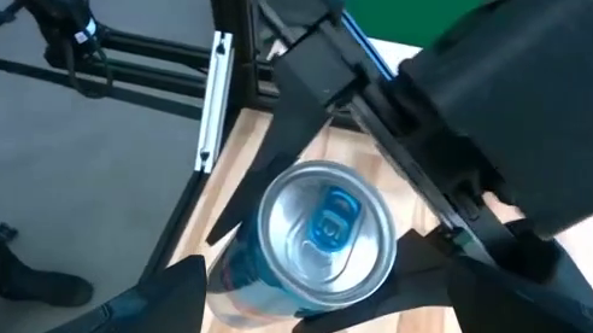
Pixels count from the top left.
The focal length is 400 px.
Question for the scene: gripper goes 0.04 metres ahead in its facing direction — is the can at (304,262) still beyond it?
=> No
